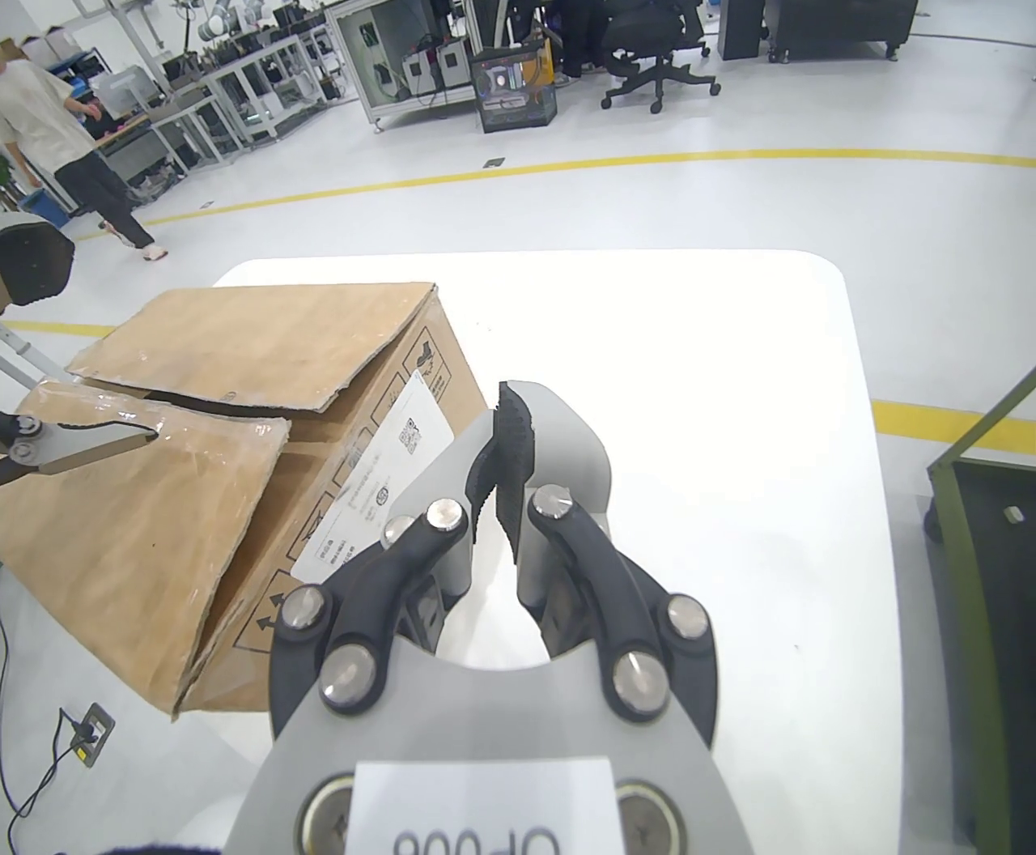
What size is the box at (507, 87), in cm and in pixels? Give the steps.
Real size ≈ 49.1 cm
Opposite edges: (475, 93), (553, 80)
Size in the image = √((553 − 475)² + (93 − 80)²) = 79 px
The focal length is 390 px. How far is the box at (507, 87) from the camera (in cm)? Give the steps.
Depth = focal length × real size / size in the image = 390 × 49.1 / 79 = 242.4 cm
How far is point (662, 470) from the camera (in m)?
0.309
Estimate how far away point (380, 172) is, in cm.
254.3
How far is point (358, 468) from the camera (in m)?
0.200
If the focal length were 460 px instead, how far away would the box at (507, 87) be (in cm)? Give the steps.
Depth = focal length × real size / size in the image = 460 × 49.1 / 79 = 285.9 cm
